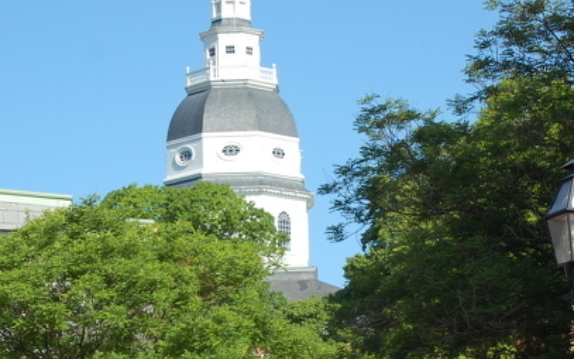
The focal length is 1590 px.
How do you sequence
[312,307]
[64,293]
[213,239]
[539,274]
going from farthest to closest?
[312,307], [213,239], [64,293], [539,274]

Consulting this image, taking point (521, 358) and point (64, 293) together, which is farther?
point (64, 293)

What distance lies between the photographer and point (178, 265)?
1267 inches

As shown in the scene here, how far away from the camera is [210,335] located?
3053 cm

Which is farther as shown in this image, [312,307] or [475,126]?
[312,307]

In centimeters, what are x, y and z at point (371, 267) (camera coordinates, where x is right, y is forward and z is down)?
(194, 3638, 202)

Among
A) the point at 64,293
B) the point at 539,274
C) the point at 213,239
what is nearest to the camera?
the point at 539,274

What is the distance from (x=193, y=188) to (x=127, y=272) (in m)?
33.6

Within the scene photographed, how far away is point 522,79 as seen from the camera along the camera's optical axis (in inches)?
947

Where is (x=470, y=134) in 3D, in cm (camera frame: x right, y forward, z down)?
(288, 2498, -70)

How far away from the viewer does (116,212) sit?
3199cm

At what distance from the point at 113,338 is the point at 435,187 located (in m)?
8.58

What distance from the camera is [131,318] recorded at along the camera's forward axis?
3016 cm

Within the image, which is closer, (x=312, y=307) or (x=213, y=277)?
(x=213, y=277)

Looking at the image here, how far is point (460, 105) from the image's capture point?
25871mm

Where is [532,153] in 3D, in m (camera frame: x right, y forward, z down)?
(3.61, 23.41, -0.38)

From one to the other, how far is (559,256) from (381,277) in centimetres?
2140

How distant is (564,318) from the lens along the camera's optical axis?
22.8m

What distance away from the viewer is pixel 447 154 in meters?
24.6

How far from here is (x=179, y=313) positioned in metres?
30.7

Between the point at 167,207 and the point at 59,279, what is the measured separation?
31.8m

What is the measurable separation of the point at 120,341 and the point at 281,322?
5.01m

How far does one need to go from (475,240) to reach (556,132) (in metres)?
1.97
